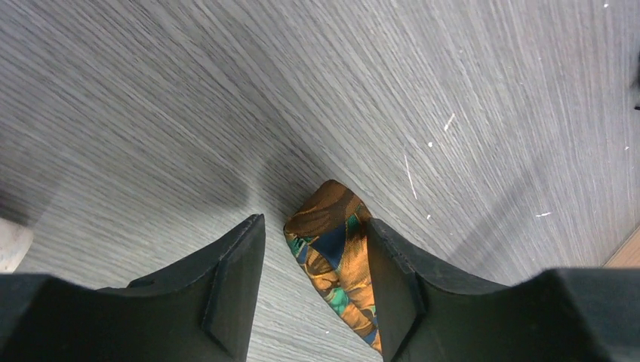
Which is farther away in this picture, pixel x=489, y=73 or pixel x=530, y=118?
Comparing pixel x=489, y=73 with pixel x=530, y=118, the object at greater depth is pixel x=530, y=118.
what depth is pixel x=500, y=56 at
Relative to the camera, pixel x=500, y=56 sits at a depth of 19.3 cm.
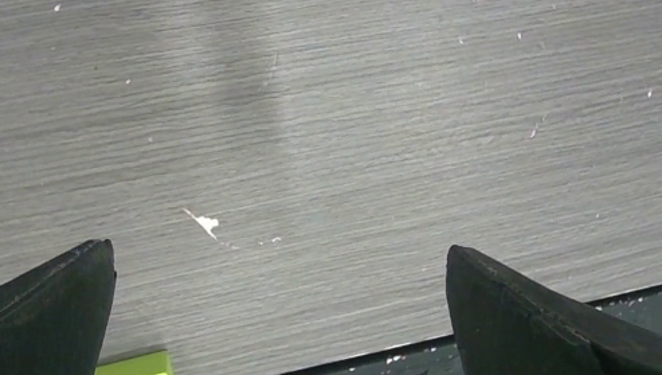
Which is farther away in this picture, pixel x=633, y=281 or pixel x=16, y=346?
Comparing pixel x=633, y=281 with pixel x=16, y=346, the object at greater depth is pixel x=633, y=281.
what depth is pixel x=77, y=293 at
Relative to the camera, pixel x=77, y=293 sits at a depth of 11.9 cm.
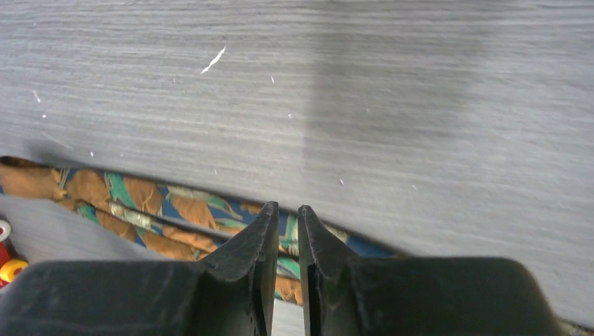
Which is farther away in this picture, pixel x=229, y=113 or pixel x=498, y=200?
Comparing pixel x=229, y=113 with pixel x=498, y=200, the object at greater depth is pixel x=229, y=113.
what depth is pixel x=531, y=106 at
Relative to the camera, pixel x=531, y=106 sits at a depth of 14.8 cm.
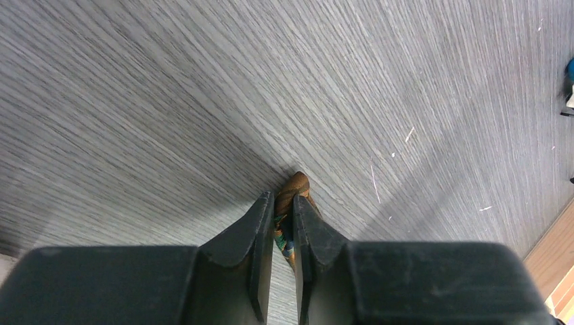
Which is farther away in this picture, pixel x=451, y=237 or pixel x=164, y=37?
Comparing pixel x=451, y=237 with pixel x=164, y=37, the object at greater depth is pixel x=451, y=237.
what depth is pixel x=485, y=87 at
Relative to the camera, pixel x=485, y=87 sits at a depth of 21.9 cm.
